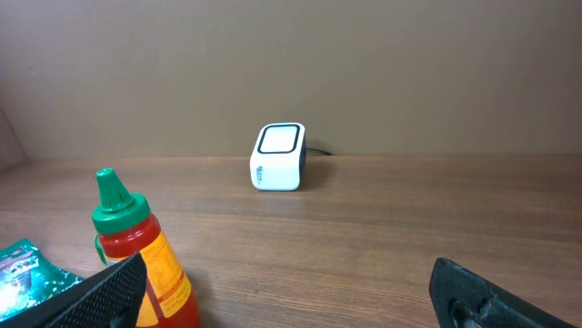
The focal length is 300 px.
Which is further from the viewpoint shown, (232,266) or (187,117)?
(187,117)

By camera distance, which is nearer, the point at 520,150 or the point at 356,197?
the point at 356,197

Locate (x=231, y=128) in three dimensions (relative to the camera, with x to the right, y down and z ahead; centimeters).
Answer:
(-12.9, -7.9, 67.2)

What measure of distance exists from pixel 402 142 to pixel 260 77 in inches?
12.39

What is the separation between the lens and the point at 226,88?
0.633 m

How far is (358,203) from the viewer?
461mm

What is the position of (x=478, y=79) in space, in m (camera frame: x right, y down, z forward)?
(0.330, -0.144, 0.507)

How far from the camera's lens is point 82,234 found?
0.476 metres

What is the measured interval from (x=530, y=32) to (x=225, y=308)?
59.4 centimetres

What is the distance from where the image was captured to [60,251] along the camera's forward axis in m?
0.442

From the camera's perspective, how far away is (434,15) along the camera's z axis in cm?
48.3

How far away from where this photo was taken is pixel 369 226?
16.01 inches

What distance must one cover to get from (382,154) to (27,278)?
1.955 ft

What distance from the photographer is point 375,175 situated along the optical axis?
0.537 meters

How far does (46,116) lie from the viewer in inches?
31.47

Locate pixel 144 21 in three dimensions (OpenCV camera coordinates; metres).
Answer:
(-0.302, -0.296, 0.612)

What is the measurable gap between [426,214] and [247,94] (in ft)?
1.362

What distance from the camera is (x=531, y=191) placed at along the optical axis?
0.431 metres

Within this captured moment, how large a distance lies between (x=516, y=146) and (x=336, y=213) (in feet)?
1.230

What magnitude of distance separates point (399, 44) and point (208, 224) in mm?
444

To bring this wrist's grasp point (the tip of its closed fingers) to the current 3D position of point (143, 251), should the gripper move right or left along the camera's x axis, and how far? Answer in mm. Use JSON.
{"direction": "left", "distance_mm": 113}

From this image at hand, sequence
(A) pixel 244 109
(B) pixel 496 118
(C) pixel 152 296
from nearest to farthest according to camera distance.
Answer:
1. (C) pixel 152 296
2. (B) pixel 496 118
3. (A) pixel 244 109

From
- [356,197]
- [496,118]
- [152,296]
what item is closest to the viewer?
[152,296]

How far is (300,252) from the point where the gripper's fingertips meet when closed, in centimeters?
29.3

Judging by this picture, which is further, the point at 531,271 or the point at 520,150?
the point at 520,150

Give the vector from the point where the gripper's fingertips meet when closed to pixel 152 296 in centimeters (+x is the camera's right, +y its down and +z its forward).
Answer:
(-11.1, 7.4, 14.4)

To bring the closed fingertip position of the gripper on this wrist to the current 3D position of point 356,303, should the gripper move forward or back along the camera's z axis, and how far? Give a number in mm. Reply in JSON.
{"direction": "forward", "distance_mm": 203}
